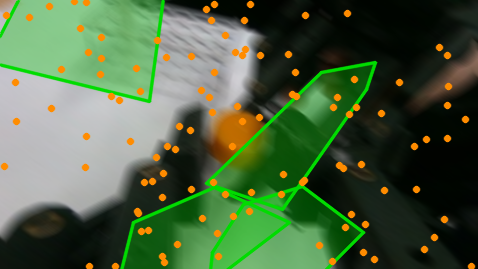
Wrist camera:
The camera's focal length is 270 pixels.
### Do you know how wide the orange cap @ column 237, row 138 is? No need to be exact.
20 mm

